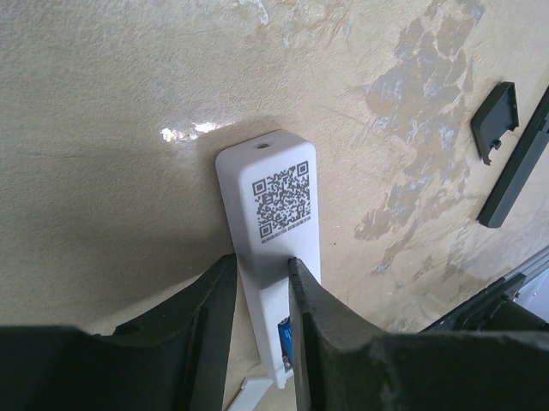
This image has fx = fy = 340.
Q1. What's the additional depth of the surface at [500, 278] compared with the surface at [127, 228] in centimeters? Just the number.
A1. 38.0

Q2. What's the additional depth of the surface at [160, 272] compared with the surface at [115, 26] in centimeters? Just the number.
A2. 4.6

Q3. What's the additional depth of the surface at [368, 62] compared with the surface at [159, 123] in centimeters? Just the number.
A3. 4.0

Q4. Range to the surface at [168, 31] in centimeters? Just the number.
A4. 9.8

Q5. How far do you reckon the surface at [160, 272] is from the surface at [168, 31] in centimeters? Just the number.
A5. 8.9

